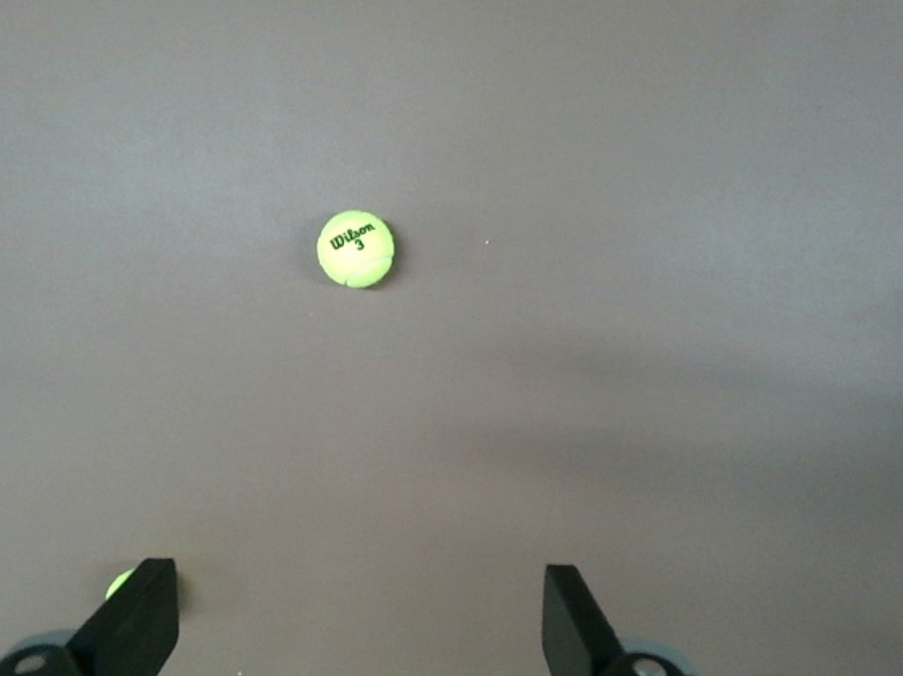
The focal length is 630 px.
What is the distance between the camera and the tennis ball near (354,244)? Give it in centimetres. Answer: 53.8
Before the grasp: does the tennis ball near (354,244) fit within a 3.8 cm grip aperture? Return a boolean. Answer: False
